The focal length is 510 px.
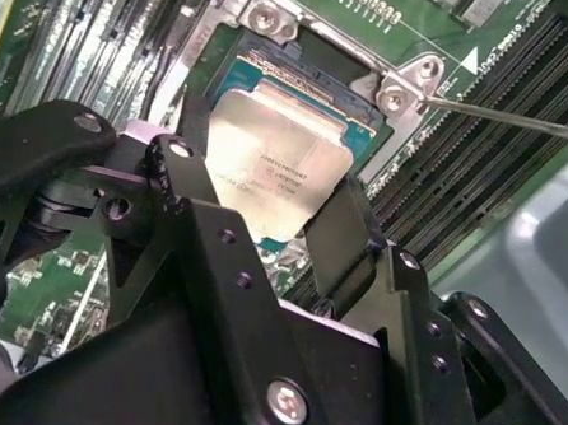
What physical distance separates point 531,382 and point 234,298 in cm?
6.5

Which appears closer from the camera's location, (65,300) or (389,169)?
(389,169)

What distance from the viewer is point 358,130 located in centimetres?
15.2

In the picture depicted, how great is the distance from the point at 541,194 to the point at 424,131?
5.2cm

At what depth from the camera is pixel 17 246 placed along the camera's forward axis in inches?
3.50

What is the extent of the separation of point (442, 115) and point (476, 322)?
77 millimetres

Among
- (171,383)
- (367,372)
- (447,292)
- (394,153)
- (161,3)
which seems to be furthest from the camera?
(447,292)

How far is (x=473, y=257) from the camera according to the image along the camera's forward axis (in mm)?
199

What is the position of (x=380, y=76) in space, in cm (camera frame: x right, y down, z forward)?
(2.9, -4.1, 15.4)

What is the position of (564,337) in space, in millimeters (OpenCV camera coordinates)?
(82, 37, 158)

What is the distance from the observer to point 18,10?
11.2cm

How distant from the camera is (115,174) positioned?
100 millimetres

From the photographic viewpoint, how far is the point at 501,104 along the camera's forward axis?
6.44 inches

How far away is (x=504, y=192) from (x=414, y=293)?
9.3 cm

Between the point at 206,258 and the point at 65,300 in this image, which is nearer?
the point at 206,258

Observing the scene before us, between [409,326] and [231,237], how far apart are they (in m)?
0.04

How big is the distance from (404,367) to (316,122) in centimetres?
7.7

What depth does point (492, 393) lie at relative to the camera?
0.11 m

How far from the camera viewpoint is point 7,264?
0.283 feet

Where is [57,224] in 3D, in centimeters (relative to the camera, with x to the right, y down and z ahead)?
(-4.4, 0.2, 9.5)

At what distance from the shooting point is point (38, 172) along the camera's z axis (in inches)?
3.24

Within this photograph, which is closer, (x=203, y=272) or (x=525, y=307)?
(x=203, y=272)

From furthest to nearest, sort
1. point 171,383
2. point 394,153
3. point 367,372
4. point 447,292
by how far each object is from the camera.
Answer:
point 447,292 > point 394,153 > point 367,372 > point 171,383
